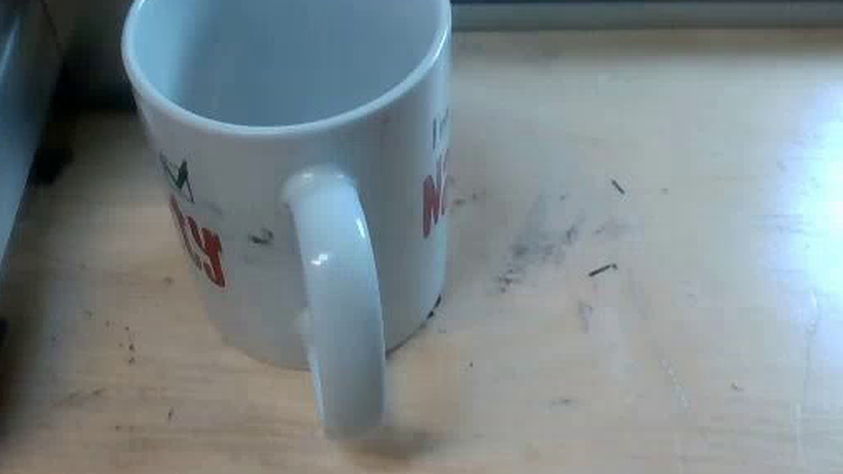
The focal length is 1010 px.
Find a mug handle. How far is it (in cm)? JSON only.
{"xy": [344, 311], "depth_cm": 23.2}
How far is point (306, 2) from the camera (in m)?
0.288
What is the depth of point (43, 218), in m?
0.355
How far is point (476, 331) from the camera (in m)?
0.314
